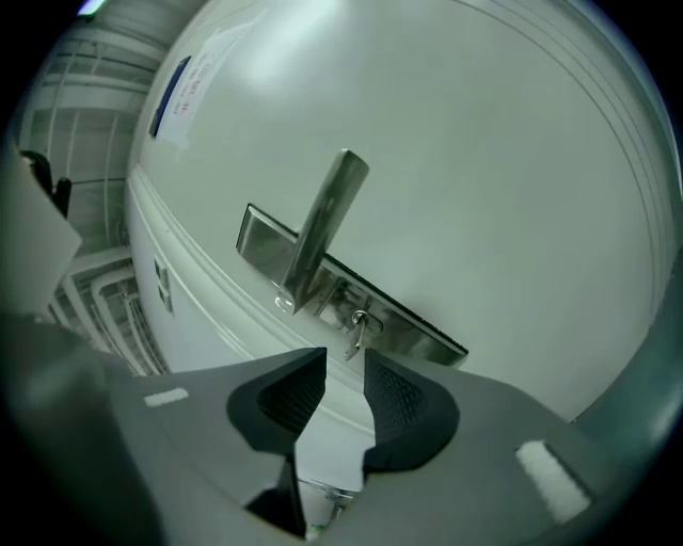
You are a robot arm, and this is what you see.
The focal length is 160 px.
Measured from the camera, the surface at (x=320, y=137) is thirteen centimetres away.
Measured from the camera, the lever @ (x=326, y=223) is ten centimetres away.
Measured from the camera, the plate @ (x=352, y=288) is seventeen centimetres away.
Measured from the camera, the small key @ (x=359, y=325) is eighteen centimetres away.
Measured from the camera, the surface at (x=337, y=223) is eleven centimetres away.
Measured from the camera, the surface at (x=402, y=172) is twelve centimetres away.
The surface at (x=428, y=208) sits thirteen centimetres from the camera.
From the lens, the surface at (x=228, y=309) is about twenty-three centimetres away.
